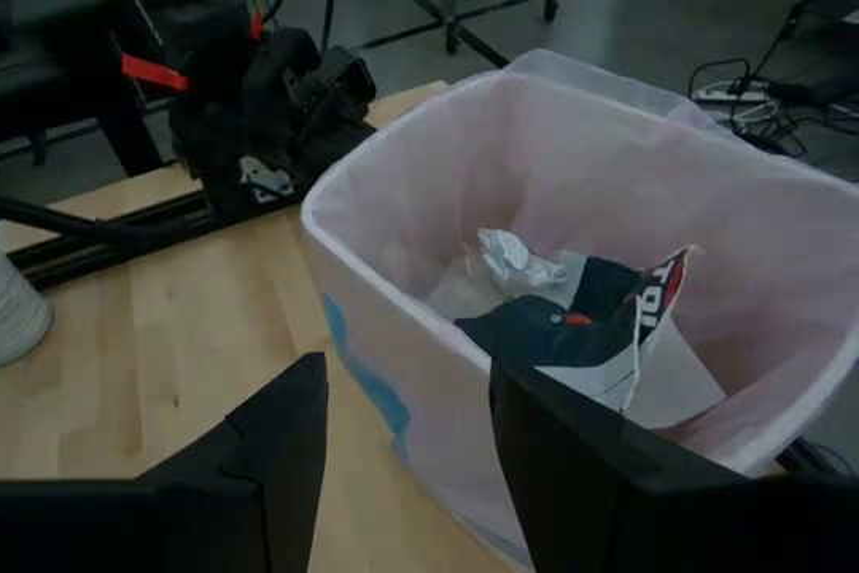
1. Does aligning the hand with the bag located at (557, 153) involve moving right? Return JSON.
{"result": true}
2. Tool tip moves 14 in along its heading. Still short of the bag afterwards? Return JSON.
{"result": false}
